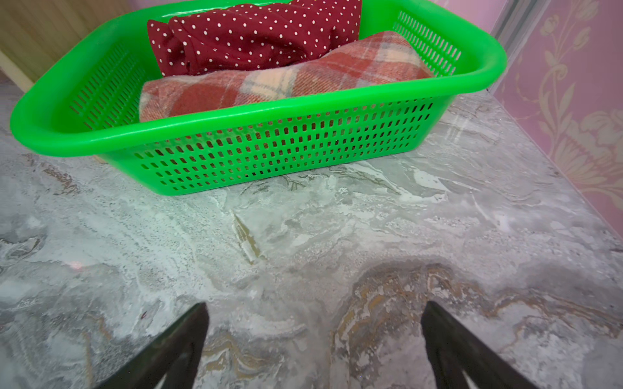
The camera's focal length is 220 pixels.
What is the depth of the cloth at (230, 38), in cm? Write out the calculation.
Actual span ≈ 25.4 cm
Edge pixels: (151, 45), (358, 27)
Span in the image = √((358 - 151)² + (45 - 27)²) = 208 px
Distance = focal length · actual span / span in the image = 220 · 25.4 / 208 = 26.9 cm
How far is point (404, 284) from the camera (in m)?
0.169
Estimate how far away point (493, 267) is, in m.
0.175
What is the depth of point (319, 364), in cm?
14.2
